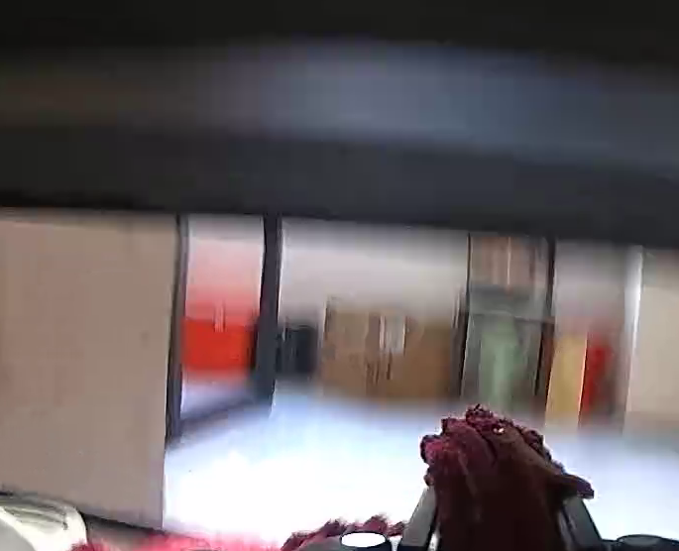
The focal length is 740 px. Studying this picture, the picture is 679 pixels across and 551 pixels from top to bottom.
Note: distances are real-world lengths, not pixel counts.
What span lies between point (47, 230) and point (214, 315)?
1.92m

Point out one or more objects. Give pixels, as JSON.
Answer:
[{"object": "red plush slipper", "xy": [489, 476]}]

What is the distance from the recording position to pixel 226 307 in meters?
2.59

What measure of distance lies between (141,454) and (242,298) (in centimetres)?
168.4

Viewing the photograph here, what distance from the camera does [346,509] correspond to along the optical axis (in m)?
1.36

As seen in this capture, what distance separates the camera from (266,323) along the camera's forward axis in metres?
2.54

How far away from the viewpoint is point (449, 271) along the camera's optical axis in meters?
2.81

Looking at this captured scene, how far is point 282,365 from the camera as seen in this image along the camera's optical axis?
2750mm

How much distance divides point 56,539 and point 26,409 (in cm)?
34.8

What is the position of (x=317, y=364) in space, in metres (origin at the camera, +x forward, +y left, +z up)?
(2.716, 0.083, -0.322)

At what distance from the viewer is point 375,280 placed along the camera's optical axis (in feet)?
9.34

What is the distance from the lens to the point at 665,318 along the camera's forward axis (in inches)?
87.46

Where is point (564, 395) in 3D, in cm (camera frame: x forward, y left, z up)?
(256.7, -80.8, -43.5)

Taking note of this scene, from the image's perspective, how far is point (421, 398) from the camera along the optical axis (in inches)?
102.52

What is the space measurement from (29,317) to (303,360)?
6.963ft
